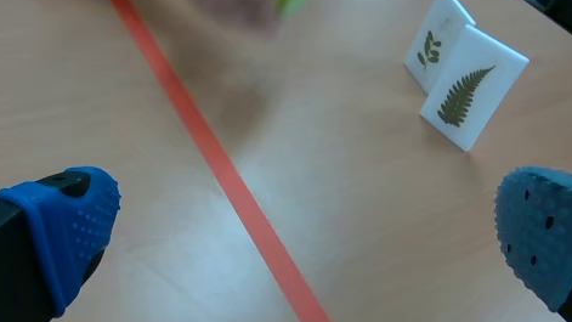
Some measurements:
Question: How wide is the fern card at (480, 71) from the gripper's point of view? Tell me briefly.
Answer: Just about 6.0 centimeters.

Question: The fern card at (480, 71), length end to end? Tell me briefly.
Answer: around 10.4 centimeters

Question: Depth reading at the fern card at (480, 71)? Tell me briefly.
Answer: 43.6 centimeters.

